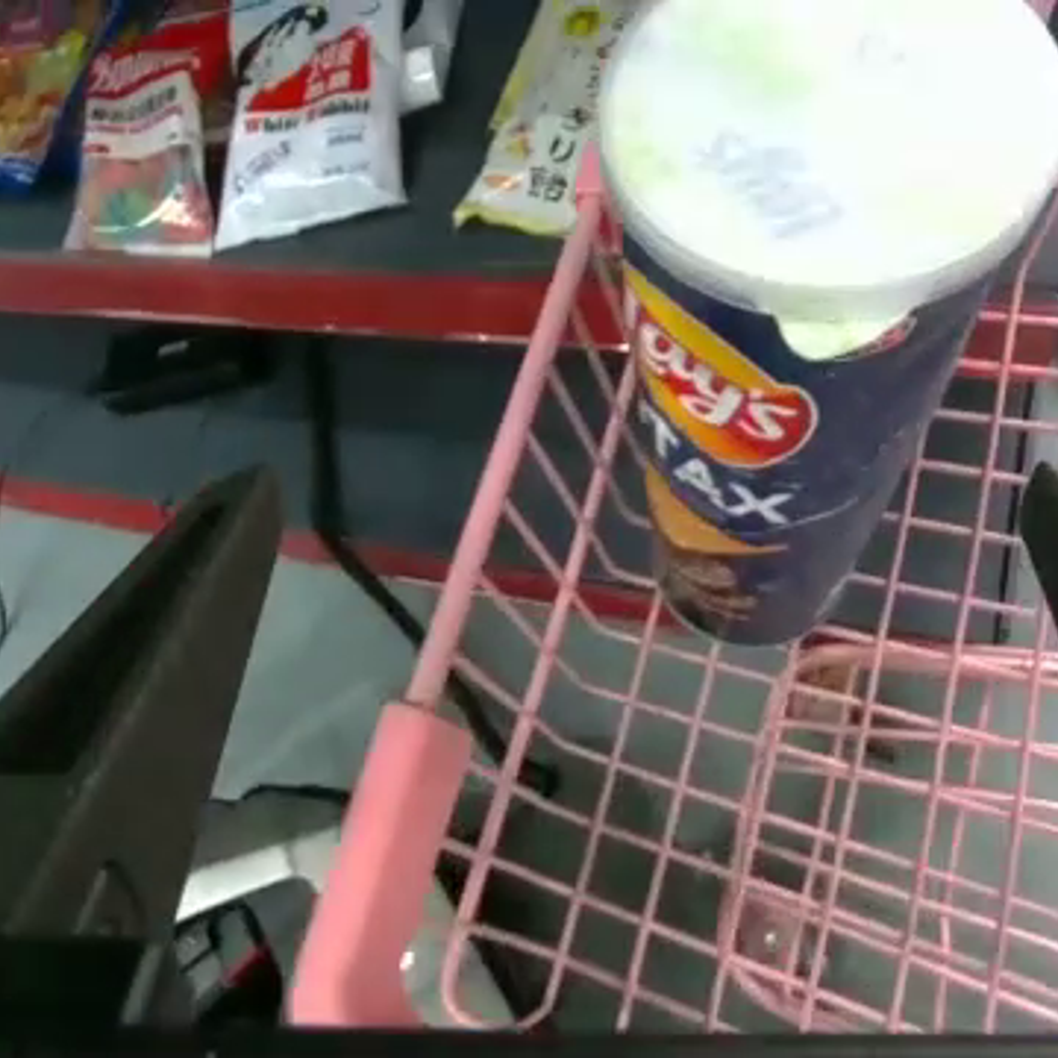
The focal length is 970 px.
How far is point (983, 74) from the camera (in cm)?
13.6
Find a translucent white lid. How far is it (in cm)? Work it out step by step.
Pixel: (833, 133)
Edge pixels: (606, 179), (1056, 179)
Apparent size = 1056 - 606 = 450 px
Actual size: about 6.3 cm
Distance from the camera = focal length * actual size / apparent size = 970 * 6.3 / 450 = 13.6 cm
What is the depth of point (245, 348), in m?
1.069
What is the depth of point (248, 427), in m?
1.057
